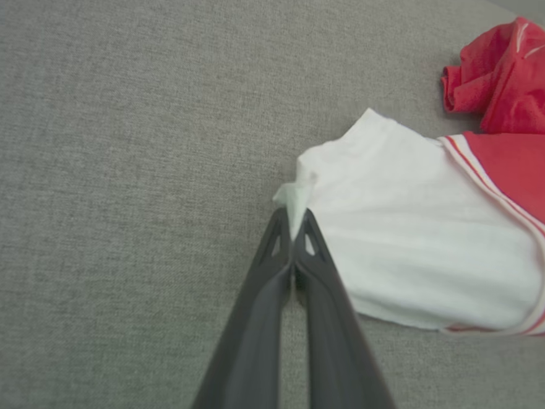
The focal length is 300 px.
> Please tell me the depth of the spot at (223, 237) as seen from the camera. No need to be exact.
14 cm
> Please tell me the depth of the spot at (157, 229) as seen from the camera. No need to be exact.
13 cm
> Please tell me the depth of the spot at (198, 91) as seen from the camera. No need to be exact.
16 cm
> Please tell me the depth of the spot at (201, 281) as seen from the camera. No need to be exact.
13 cm
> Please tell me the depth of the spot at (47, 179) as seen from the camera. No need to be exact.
13 cm
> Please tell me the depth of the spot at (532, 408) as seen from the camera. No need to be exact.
15 cm
